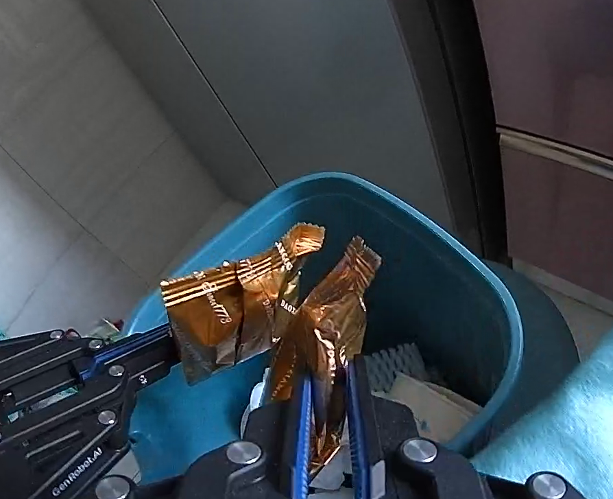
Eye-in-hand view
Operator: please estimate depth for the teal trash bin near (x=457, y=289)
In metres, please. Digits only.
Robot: 0.195
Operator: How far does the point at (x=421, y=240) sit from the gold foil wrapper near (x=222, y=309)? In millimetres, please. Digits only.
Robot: 106
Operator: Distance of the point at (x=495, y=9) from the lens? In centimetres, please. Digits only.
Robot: 39.8
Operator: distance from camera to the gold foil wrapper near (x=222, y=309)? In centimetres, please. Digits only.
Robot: 16.4
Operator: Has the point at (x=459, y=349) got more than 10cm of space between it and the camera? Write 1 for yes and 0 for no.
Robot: 1
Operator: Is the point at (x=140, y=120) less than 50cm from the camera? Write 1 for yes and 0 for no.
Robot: 0
